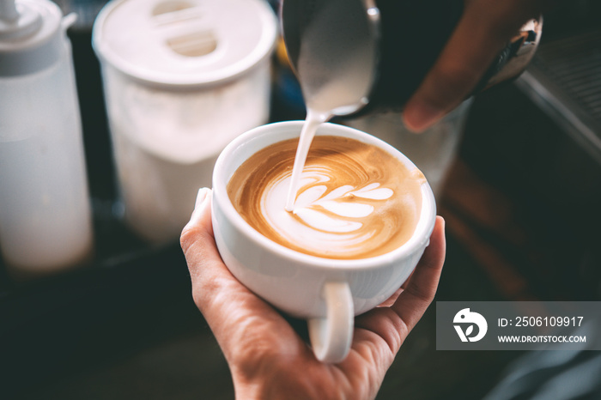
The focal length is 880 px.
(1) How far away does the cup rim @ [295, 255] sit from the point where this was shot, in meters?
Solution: I'd say 0.385 m.
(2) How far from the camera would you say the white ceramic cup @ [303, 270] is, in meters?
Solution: I'd say 0.384 m.
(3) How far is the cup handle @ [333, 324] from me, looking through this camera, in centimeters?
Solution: Maybe 38.0 cm.
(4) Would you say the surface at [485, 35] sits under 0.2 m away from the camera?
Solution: No
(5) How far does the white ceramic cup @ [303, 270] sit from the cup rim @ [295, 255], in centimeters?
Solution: roughly 0.8 cm
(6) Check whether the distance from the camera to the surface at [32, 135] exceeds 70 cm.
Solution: No
